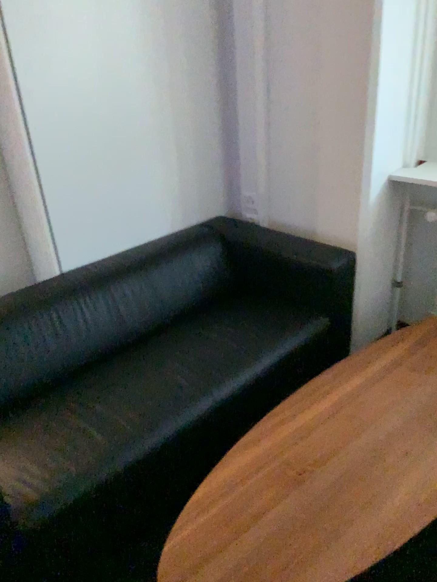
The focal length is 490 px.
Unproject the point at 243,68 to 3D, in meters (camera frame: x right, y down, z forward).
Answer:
(0.13, -1.05, 2.37)

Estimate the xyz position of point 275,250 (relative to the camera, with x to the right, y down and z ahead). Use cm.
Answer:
(27, -16, 224)

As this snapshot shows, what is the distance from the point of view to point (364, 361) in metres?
1.82

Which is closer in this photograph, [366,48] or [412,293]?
[366,48]

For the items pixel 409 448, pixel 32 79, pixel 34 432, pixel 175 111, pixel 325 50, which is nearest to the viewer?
pixel 409 448

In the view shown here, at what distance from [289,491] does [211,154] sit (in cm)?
173

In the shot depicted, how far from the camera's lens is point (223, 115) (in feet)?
8.19

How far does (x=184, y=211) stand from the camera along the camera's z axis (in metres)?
2.49

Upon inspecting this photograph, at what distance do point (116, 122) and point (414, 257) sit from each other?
5.24 feet

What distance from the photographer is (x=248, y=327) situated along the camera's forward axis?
204cm

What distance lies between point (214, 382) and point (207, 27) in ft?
5.33

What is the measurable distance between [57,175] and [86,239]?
31 centimetres

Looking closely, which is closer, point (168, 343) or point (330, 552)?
point (330, 552)

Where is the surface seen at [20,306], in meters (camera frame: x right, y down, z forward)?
(-0.74, 0.08, 1.83)

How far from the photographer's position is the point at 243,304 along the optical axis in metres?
2.26

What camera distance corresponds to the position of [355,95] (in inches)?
78.1

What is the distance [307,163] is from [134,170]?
810mm

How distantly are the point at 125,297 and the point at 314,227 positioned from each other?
3.29 feet

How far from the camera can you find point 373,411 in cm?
157

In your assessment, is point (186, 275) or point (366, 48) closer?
point (366, 48)

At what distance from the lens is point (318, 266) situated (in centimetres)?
205

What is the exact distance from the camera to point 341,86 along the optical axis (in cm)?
202

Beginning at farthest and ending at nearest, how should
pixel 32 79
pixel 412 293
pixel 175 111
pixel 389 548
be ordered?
pixel 412 293 > pixel 175 111 > pixel 32 79 > pixel 389 548
